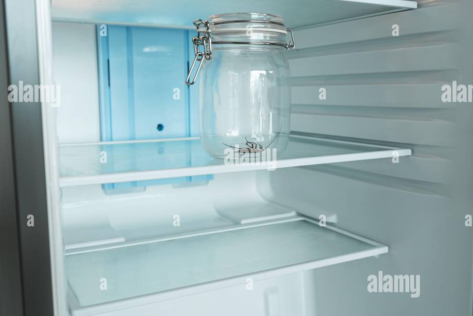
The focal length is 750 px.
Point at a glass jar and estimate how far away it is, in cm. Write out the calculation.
Pixel: (243, 82)
Edge pixels: (241, 12), (244, 153)
Size in pixels = sqrt((244 - 241)**2 + (153 - 12)**2) = 141 px
True size ~ 17.0 cm
Distance = focal length * true size / size in pixels = 750 * 17.0 / 141 = 90.4 cm
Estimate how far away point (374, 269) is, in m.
1.04
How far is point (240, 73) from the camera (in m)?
0.90
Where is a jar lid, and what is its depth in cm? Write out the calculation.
Pixel: (247, 29)
Edge pixels: (209, 27), (287, 30)
Size in pixels = sqrt((287 - 209)**2 + (30 - 27)**2) = 78 px
True size ~ 8.9 cm
Distance = focal length * true size / size in pixels = 750 * 8.9 / 78 = 85.6 cm
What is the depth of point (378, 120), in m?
1.00
